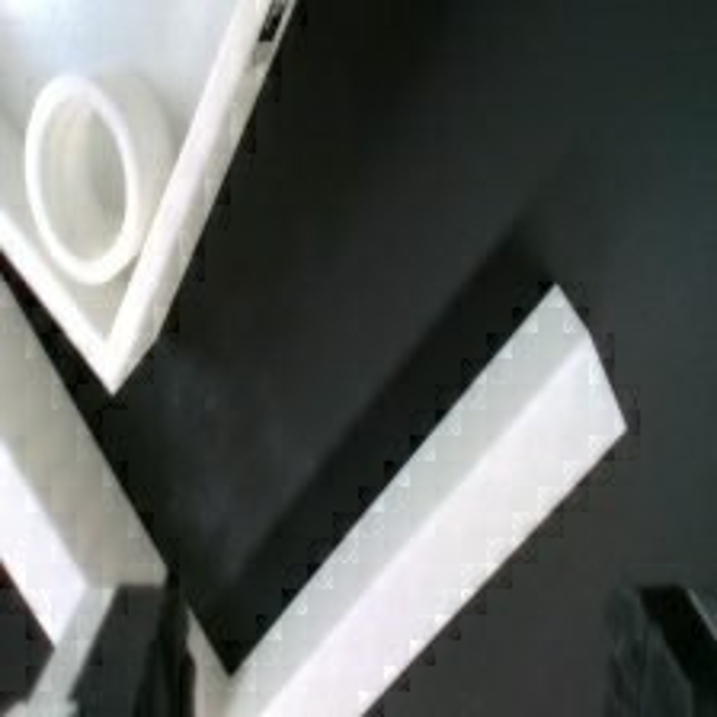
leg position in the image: leg not found
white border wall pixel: x=449, y=481
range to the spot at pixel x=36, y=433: 0.165 m
